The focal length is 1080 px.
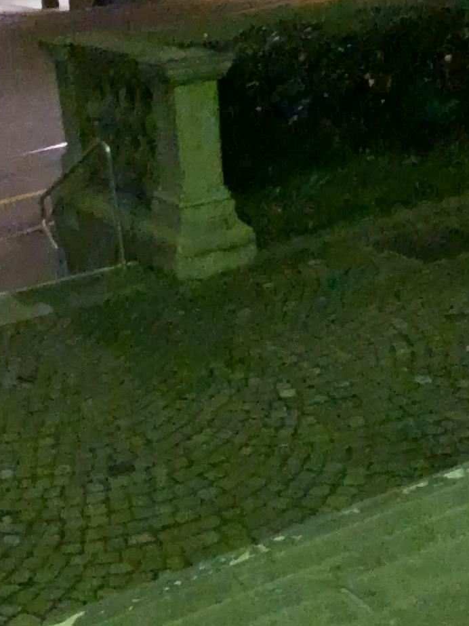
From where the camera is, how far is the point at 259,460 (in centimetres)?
478

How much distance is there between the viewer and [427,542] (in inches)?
126

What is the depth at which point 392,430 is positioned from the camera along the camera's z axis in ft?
16.0

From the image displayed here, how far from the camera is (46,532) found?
14.3ft

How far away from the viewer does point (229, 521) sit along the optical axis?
429 cm

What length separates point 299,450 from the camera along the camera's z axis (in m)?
4.82
